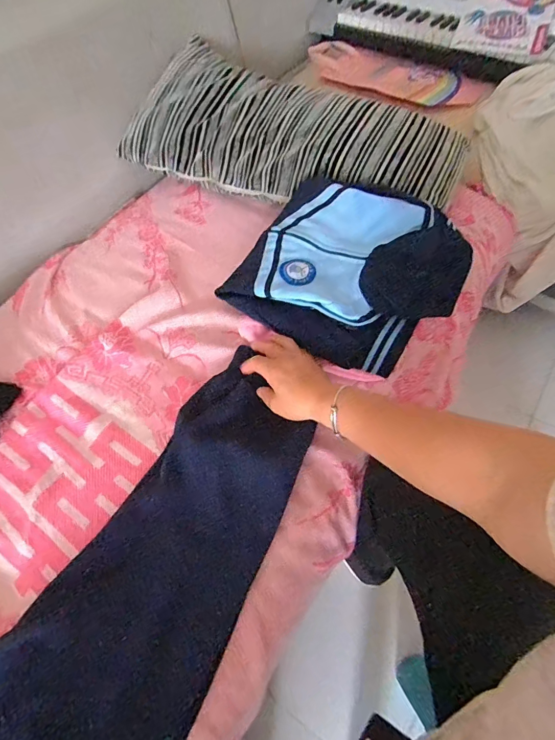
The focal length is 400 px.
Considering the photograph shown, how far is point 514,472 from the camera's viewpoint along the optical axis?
30.8 cm

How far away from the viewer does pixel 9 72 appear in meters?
0.730

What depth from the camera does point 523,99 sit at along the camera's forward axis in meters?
1.055

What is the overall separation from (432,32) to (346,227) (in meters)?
1.151

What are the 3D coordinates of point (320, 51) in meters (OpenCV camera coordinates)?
(0.140, -1.030, 1.298)

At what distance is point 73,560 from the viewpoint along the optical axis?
47.2 cm

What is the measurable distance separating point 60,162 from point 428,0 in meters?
1.390

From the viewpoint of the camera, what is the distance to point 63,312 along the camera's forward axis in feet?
2.254

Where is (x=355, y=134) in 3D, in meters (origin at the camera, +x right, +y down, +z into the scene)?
(0.148, -0.449, 0.763)

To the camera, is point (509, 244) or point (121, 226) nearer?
point (121, 226)

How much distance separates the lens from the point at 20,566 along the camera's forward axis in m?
0.473

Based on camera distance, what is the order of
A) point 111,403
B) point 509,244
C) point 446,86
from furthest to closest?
point 446,86 → point 509,244 → point 111,403

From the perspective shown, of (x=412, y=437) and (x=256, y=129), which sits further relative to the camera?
(x=256, y=129)

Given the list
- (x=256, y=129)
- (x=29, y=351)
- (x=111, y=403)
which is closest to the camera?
(x=111, y=403)

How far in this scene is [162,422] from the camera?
563 millimetres

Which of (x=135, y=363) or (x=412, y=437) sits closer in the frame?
(x=412, y=437)

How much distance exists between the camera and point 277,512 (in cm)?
47.9

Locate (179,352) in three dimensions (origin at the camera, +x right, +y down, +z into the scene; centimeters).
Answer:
(-15.3, -2.8, 62.7)

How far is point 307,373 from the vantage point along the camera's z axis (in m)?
0.501

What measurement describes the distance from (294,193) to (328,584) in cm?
77.7

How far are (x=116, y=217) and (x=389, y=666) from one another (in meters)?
1.046

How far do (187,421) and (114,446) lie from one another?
110 millimetres

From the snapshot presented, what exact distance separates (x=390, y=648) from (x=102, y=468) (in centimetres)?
64.5
